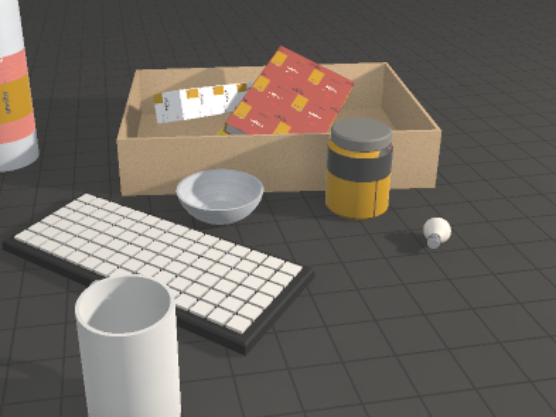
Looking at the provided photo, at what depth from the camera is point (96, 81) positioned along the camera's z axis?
118.8 cm

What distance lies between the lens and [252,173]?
2.720 feet

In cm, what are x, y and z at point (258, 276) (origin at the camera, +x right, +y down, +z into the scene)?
(-2.0, 6.4, 66.5)

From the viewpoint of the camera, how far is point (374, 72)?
1052 millimetres

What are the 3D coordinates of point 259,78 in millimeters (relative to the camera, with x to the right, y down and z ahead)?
(-25, -176, 924)

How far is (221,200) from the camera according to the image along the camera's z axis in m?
0.81

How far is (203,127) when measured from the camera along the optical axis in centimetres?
100.4

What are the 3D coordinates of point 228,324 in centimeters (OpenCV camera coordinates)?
(-4.3, 9.8, 60.2)

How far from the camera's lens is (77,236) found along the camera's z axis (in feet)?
2.36

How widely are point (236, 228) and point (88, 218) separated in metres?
0.17

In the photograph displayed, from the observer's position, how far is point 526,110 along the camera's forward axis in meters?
1.08

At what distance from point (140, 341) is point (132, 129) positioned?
0.51 m

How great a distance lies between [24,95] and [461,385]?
0.61 metres

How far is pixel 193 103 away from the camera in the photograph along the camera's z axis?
842 mm

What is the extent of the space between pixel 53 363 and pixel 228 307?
0.515 ft

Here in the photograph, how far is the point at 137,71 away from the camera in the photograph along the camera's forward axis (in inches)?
39.66
